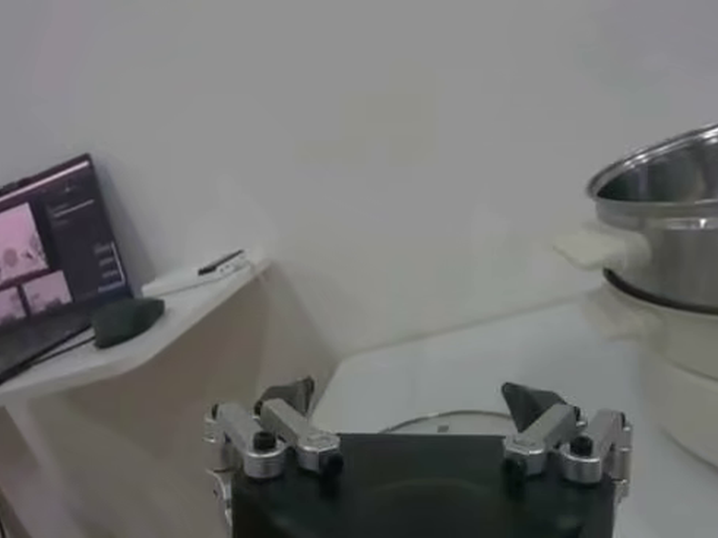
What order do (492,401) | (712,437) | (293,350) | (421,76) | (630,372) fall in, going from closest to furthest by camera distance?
(712,437), (630,372), (492,401), (421,76), (293,350)

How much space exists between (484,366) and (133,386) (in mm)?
693

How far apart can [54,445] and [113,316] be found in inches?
26.43

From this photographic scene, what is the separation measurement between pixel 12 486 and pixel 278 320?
559 mm

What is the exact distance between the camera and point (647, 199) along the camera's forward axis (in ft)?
1.476

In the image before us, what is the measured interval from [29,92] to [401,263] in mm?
683

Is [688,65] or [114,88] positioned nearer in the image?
[688,65]

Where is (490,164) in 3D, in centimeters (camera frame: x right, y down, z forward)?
(19.0, -15.0, 68.1)

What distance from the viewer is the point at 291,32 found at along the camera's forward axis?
70.0 cm

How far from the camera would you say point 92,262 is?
85.7cm

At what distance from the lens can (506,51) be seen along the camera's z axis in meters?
0.636

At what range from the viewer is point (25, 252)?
89.4cm

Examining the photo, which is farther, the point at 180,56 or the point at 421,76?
the point at 180,56

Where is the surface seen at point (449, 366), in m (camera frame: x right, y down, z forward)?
(0.125, 0.133, 0.652)

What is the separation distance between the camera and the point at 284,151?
0.752 m

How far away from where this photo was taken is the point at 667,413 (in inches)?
14.67

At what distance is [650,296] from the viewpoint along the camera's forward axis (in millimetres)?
329

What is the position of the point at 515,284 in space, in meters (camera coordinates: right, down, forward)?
(0.239, 0.023, 0.717)

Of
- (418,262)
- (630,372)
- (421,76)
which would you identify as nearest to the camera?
(630,372)

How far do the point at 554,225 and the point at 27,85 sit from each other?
883mm

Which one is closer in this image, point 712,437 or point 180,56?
point 712,437

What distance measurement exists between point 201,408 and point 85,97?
57.7cm

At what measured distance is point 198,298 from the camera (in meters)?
0.665
